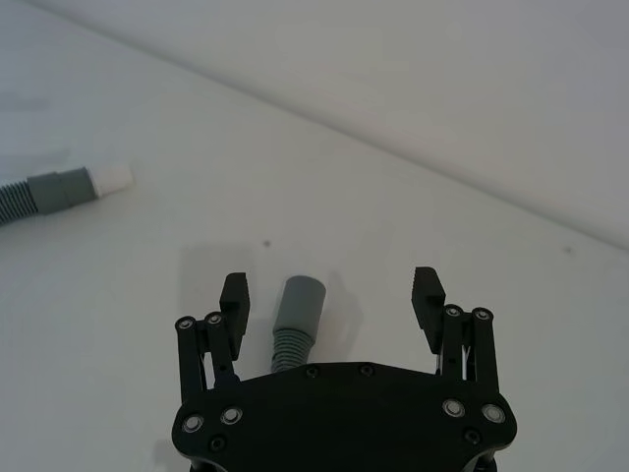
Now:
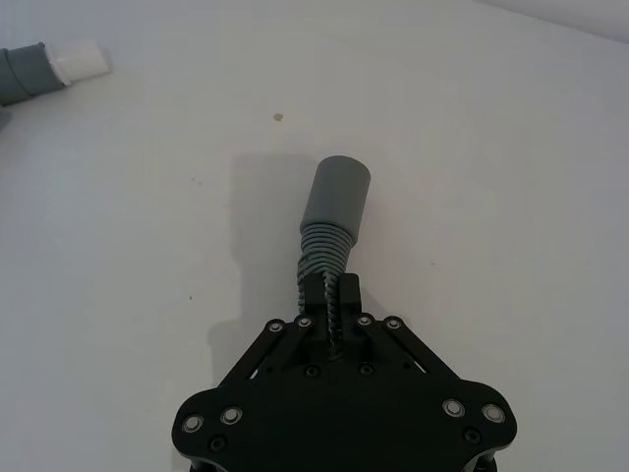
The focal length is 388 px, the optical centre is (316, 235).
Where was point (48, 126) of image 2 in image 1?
[80, 232]
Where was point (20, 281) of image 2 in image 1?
[41, 364]
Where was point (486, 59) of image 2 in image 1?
[423, 212]
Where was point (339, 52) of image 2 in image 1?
[317, 196]
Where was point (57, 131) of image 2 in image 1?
[87, 236]
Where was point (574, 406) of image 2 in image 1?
out of view
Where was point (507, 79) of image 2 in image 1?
[438, 229]
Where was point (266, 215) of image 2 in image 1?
[252, 322]
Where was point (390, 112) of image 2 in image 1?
[352, 247]
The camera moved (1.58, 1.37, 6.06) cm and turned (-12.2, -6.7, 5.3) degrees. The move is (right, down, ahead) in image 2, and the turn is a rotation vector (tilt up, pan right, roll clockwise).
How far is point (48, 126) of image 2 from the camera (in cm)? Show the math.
Match in image 1: (80, 232)
Lens distortion: small
Corrected for the turn = (80, 232) rotated by (12.2, 6.7, -5.3) degrees = (132, 170)
Parallax in x = 132 - 48 = 84 px
Pixels from centre = 132 - 316 = -184 px
Depth = (focal length * move right - pixels from centre * move ahead) / parallax = (388 * 1.58 - (-184) * 6.06) / 84 = (613.04 - (-1115.04)) / 84 = 1728.08 / 84 = 20.6 cm
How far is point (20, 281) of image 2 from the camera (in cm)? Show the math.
Match in image 1: (41, 364)
Lens distortion: small
Corrected for the turn = (41, 364) rotated by (12.2, 6.7, -5.3) degrees = (123, 291)
Parallax in x = 123 - 20 = 103 px
Pixels from centre = 123 - 316 = -193 px
Depth = (focal length * move right - pixels from centre * move ahead) / parallax = (388 * 1.58 - (-193) * 6.06) / 103 = (613.04 - (-1169.58)) / 103 = 1782.62 / 103 = 17.3 cm
